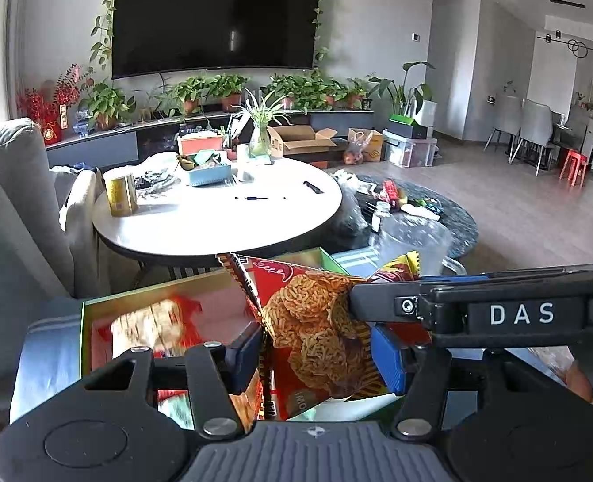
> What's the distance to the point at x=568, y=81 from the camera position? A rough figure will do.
approximately 3.4m
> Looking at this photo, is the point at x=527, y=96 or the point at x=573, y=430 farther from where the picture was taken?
the point at x=527, y=96
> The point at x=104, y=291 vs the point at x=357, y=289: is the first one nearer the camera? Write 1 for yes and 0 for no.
0
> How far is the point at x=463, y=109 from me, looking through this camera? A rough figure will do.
approximately 3.7m
